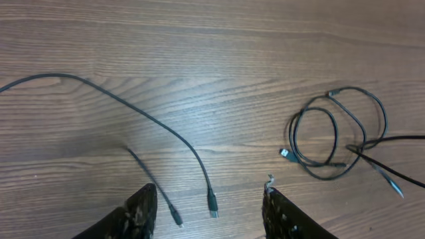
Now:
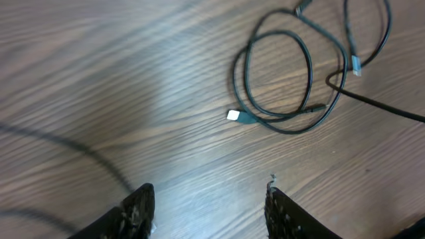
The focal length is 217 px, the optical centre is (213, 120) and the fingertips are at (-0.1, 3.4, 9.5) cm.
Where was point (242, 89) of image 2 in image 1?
[292, 138]
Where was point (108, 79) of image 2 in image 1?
[219, 108]
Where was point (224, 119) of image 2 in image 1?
[277, 154]
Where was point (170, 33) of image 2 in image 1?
[259, 93]
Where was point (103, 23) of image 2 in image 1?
[226, 78]
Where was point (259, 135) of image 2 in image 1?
[297, 172]
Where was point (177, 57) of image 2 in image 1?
[259, 107]
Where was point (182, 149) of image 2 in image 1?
[247, 166]
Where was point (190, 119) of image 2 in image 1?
[257, 148]
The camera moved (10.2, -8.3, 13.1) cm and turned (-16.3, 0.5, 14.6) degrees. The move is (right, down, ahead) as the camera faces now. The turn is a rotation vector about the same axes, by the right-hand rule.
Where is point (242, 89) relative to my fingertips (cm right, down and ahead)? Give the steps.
Same point in image 1: (292, 138)
Lens distortion: small
Without the rotation = (292, 138) rotated by (16.3, -0.5, -14.6) degrees = (286, 55)
Disparity in x = 286 - 242 = 44 px
Pixels from centre = 286 - 213 = 73 px
Depth = (focal length * move right - pixels from centre * move ahead) / disparity = (217 * 10.2 - 73 * 13.1) / 44 = (2213.4 - 956.3) / 44 = 1257.1 / 44 = 28.6 cm
Right of the camera = (x - centre x) * depth / focal length = (242 - 213) * 28.6 / 217 = 3.8 cm
Down from the camera = (y - centre y) * depth / focal length = (89 - 120) * 28.6 / 217 = -4.1 cm
Offset = (right, down, depth) - fingertips = (3.8, -4.1, 28.6) - (-0.1, 3.4, 9.5) = (3.9, -7.5, 19.1) cm
Between the fingers? no
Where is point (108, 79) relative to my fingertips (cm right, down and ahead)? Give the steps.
Same point in image 1: (219, 108)
Lens distortion: small
Without the rotation = (219, 108) rotated by (16.3, -0.5, -14.6) degrees = (206, 43)
Disparity in x = 206 - 108 = 98 px
Pixels from centre = 206 - 213 = -7 px
Depth = (focal length * move right - pixels from centre * move ahead) / disparity = (217 * 10.2 - (-7) * 13.1) / 98 = (2213.4 - (-91.7)) / 98 = 2305.1 / 98 = 23.5 cm
Right of the camera = (x - centre x) * depth / focal length = (108 - 213) * 23.5 / 217 = -11.4 cm
Down from the camera = (y - centre y) * depth / focal length = (79 - 120) * 23.5 / 217 = -4.4 cm
Offset = (right, down, depth) - fingertips = (-11.4, -4.4, 23.5) - (-0.1, 3.4, 9.5) = (-11.3, -7.8, 14.0) cm
Between the fingers? no
